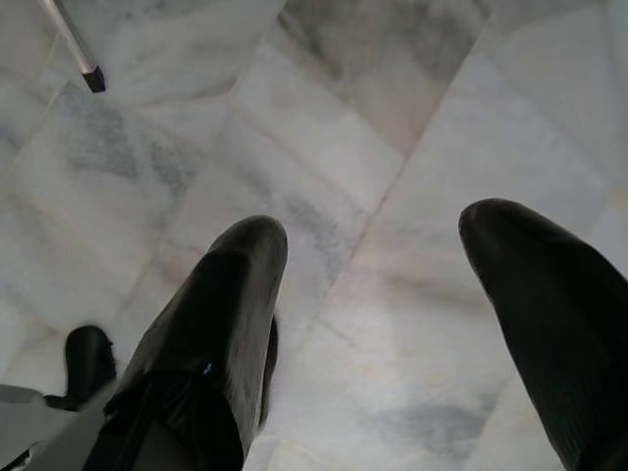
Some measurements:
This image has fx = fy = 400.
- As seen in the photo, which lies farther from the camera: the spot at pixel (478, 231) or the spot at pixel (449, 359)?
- the spot at pixel (449, 359)
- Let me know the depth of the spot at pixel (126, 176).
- 0.657 m
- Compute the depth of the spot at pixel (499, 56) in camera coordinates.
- 0.693 m
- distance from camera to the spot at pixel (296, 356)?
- 0.648 m
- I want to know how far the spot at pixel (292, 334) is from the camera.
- 0.649 m
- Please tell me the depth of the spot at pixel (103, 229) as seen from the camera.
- 0.652 m
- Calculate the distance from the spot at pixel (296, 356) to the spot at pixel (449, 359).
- 0.252 m
